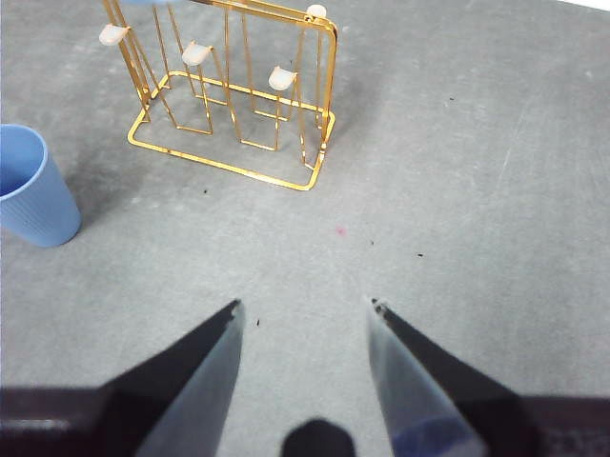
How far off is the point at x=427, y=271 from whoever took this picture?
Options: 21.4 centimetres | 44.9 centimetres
44.9 centimetres

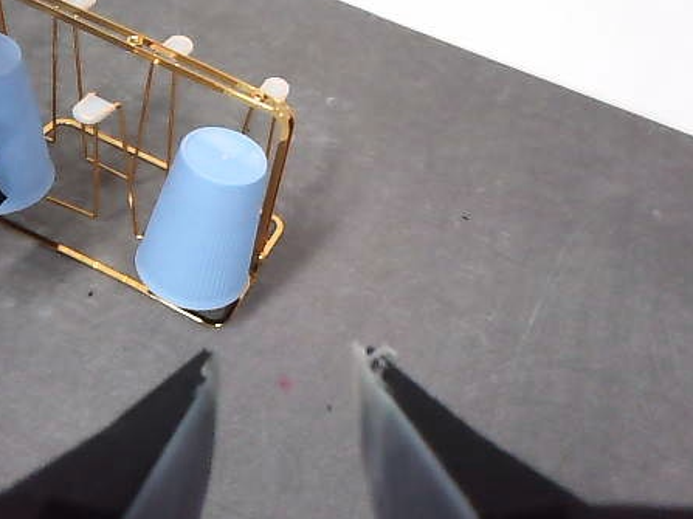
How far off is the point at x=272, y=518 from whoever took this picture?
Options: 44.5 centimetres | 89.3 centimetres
44.5 centimetres

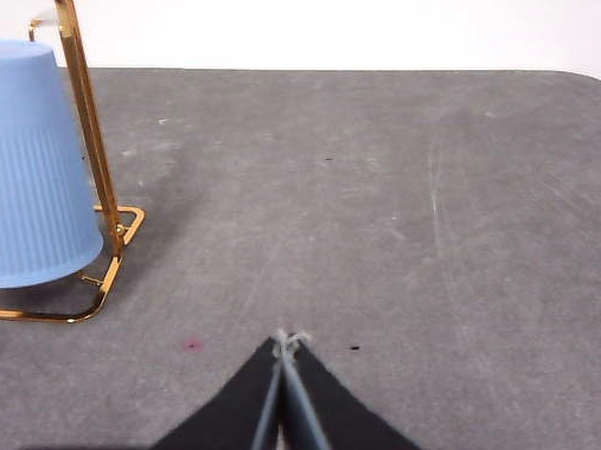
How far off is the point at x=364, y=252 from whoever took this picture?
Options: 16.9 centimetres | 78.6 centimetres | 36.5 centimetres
36.5 centimetres

